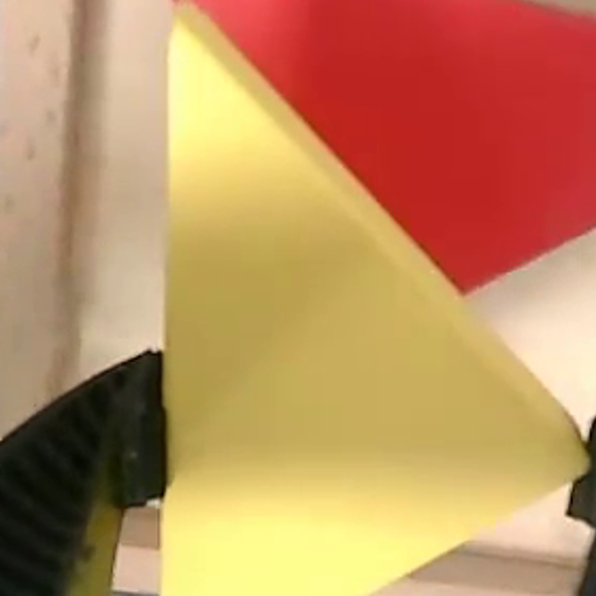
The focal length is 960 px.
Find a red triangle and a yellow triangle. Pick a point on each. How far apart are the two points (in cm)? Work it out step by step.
Red triangle: at (507, 124), depth ≈ 13.3 cm
Yellow triangle: at (356, 426), depth ≈ 11.2 cm
Gap in the image plane ≈ 4.4 cm
Depth gap = 13.3 - 11.2 = 2.1 cm
Total distance = √(gap in the image plane² + depth gap²) = √(4.4² + 2.1²) = 4.9 cm
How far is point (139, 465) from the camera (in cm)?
11.2
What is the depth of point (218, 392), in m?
0.11
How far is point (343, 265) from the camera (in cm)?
10.3
